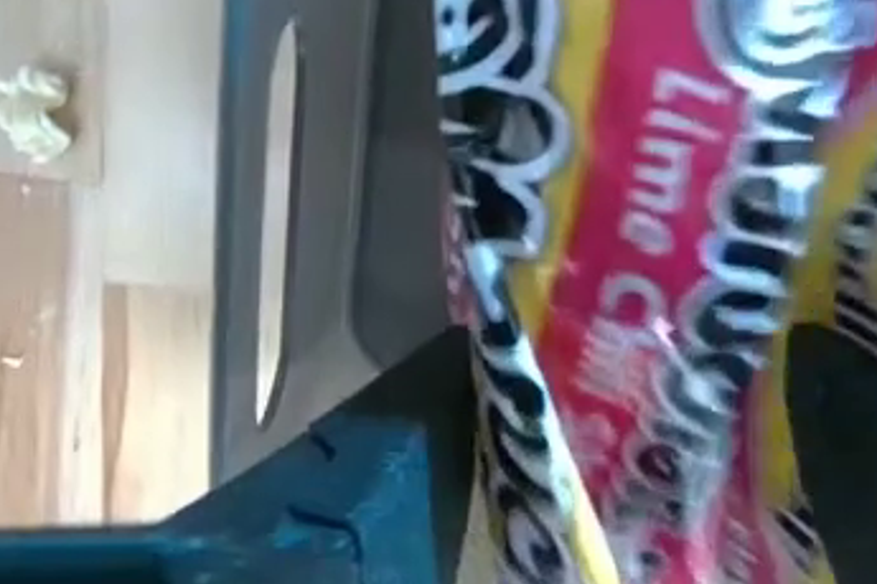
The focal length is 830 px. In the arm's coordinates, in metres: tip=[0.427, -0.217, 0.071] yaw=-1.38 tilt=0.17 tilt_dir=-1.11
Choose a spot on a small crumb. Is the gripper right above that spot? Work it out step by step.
Small crumb: pixel (36, 115)
Where the gripper would land: (642, 359)
Gap right in the picture ≈ -0.100 m
Gap up in the picture ≈ 0.022 m
Picture right, in the arm's axes = (cos(yaw), sin(yaw)) = (cos(-1.38), sin(-1.38)) = (0.190, -0.982)
Picture up, in the arm's axes = (-sin(yaw), cos(yaw)) = (0.982, 0.190)
Move = gap right · picture right + gap up · picture up = -0.100 · (0.190, -0.982) + 0.022 · (0.982, 0.190) = (0.003, 0.102) m
Goal = tip + move = (0.427, -0.217) + (0.003, 0.102) = (0.430, -0.115) m
Distance to move = √(0.003² + 0.102²) = 0.102 m
Lined up (within 0.02 m)? 0.102 ≥ 0.02, so no
